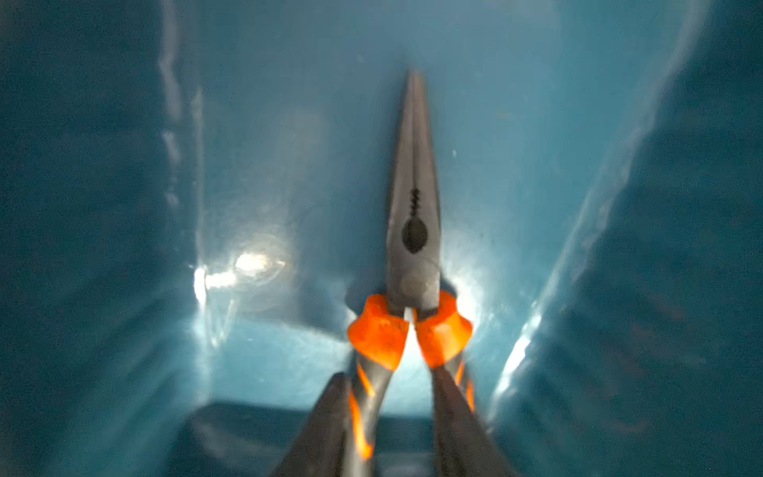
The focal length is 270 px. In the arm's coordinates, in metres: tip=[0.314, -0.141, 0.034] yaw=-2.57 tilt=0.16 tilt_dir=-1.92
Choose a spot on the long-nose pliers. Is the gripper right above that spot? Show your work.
Long-nose pliers: pixel (412, 231)
Where the gripper would land: (385, 386)
Error right in the picture: about 0.010 m
Error up in the picture: about 0.053 m
Picture right, in the arm's axes = (cos(yaw), sin(yaw)) = (cos(-2.57), sin(-2.57)) = (-0.841, -0.541)
Picture up, in the arm's axes = (-sin(yaw), cos(yaw)) = (0.541, -0.841)
Move = error right * picture right + error up * picture up = 0.010 * (-0.841, -0.541) + 0.053 * (0.541, -0.841) = (0.020, -0.050) m
Goal = tip + move = (0.314, -0.141) + (0.020, -0.050) = (0.334, -0.191) m
Distance to move = sqrt(0.020^2 + (-0.050)^2) = 0.054 m
Lined up (within 0.02 m)? 0.054 >= 0.02, so no
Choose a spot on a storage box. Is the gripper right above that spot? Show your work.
Storage box: pixel (516, 144)
Where the gripper would land: (385, 386)
Error right in the picture: about 0.045 m
Error up in the picture: about 0.075 m
Picture right, in the arm's axes = (cos(yaw), sin(yaw)) = (cos(-2.57), sin(-2.57)) = (-0.841, -0.541)
Picture up, in the arm's axes = (-sin(yaw), cos(yaw)) = (0.541, -0.841)
Move = error right * picture right + error up * picture up = 0.045 * (-0.841, -0.541) + 0.075 * (0.541, -0.841) = (0.003, -0.087) m
Goal = tip + move = (0.314, -0.141) + (0.003, -0.087) = (0.317, -0.228) m
Distance to move = sqrt(0.003^2 + (-0.087)^2) = 0.087 m
Lined up (within 0.02 m)? 0.087 >= 0.02, so no
